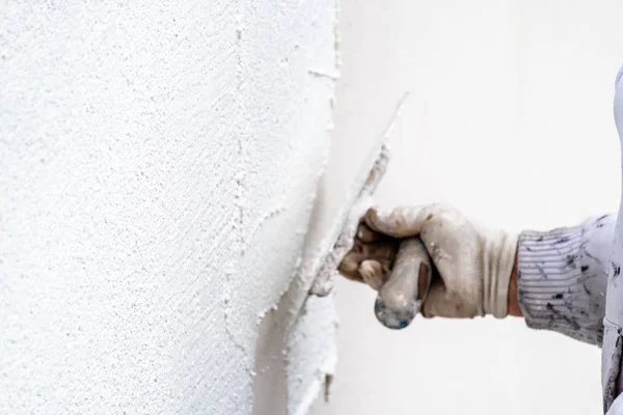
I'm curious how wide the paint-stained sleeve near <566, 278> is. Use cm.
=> 8.6 cm
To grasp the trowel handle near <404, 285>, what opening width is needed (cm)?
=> 3.3 cm
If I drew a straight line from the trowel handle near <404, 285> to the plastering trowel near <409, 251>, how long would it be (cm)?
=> 4.7 cm
